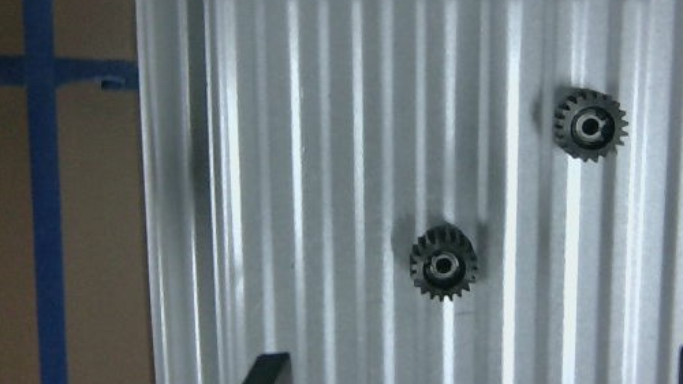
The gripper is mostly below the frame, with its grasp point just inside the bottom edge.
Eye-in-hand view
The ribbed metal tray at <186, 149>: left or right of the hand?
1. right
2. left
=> 2
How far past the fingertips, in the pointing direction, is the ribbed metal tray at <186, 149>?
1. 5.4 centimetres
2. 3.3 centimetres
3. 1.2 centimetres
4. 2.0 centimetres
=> 1
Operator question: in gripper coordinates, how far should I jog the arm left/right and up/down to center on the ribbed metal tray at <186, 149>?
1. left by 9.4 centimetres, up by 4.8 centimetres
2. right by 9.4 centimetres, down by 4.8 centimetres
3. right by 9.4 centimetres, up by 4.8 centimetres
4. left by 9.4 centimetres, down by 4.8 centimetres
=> 1
